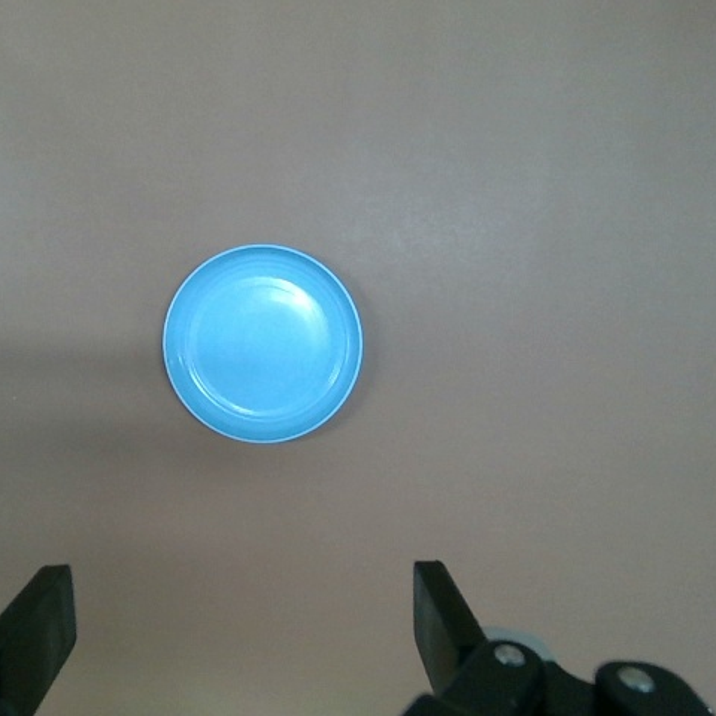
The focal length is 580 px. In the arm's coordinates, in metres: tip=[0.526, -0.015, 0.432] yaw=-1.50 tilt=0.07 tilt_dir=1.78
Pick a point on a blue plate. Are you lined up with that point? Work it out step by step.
Blue plate: pixel (261, 327)
Spot straight below the gripper: (299, 365)
Error right in the picture ≈ -0.038 m
Error up in the picture ≈ 0.040 m
Picture right, in the arm's axes = (cos(yaw), sin(yaw)) = (cos(-1.50), sin(-1.50)) = (0.071, -0.997)
Picture up, in the arm's axes = (-sin(yaw), cos(yaw)) = (0.997, 0.071)
Move = error right · picture right + error up · picture up = -0.038 · (0.071, -0.997) + 0.040 · (0.997, 0.071) = (0.037, 0.041) m
New position = tip + move = (0.526, -0.015) + (0.037, 0.041) = (0.563, 0.026) m
Length of the move = √(0.037² + 0.041²) = 0.055 m
Lined up (within 0.02 m)? 0.055 ≥ 0.02, so no
